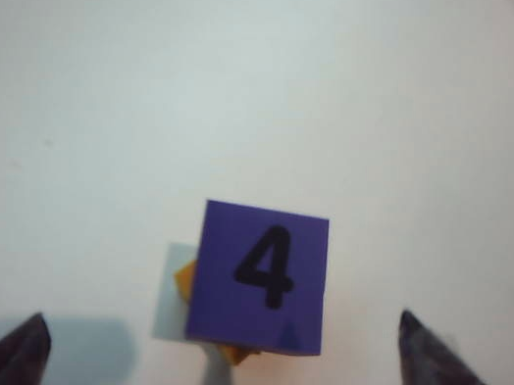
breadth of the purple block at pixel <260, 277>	49 mm
